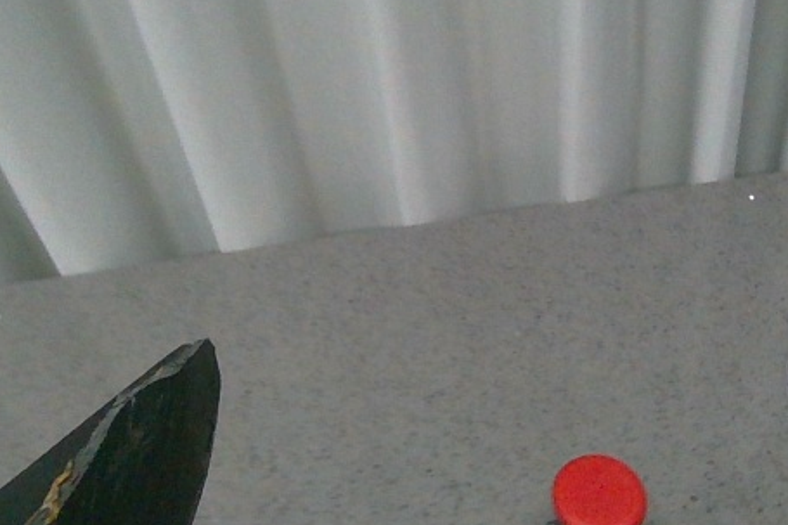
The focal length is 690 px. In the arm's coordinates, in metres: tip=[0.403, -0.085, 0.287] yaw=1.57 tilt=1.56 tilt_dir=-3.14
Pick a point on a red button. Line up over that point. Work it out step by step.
Red button: at (596, 491)
Spot straight below the gripper: below the image
Offset right in the image ≈ 0.038 m
Offset up in the image ≈ 0.108 m
Image right, in the arm's axes = (cos(yaw), sin(yaw)) = (cos(1.57), sin(1.57)) = (0.001, 1.000)
Image up, in the arm's axes = (-sin(yaw), cos(yaw)) = (-1.000, 0.001)
Move = offset right · image right + offset up · image up = 0.038 · (0.001, 1.000) + 0.108 · (-1.000, 0.001) = (-0.108, 0.038) m
Target = tip + move = (0.403, -0.085) + (-0.108, 0.038) = (0.295, -0.047) m
Length of the move = √((-0.108)² + 0.038²) = 0.114 m
Lined up already (within 0.02 m)? 0.114 ≥ 0.02, so no
